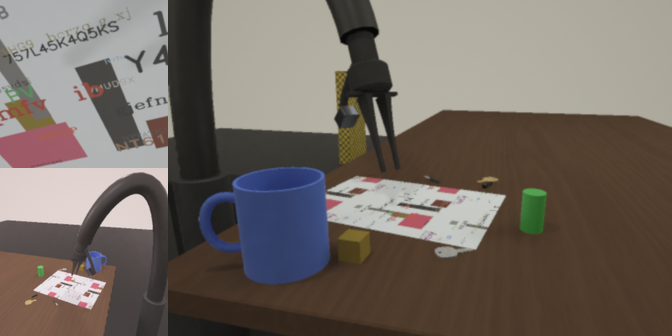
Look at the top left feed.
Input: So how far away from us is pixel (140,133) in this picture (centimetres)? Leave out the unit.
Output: 20
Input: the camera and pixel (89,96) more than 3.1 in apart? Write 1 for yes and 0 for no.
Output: 1
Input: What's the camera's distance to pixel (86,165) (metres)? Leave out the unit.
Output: 0.22
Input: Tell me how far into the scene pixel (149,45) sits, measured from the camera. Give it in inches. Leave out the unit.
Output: 6
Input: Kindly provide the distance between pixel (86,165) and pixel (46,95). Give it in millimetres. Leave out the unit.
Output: 68
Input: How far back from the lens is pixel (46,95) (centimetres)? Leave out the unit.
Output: 17
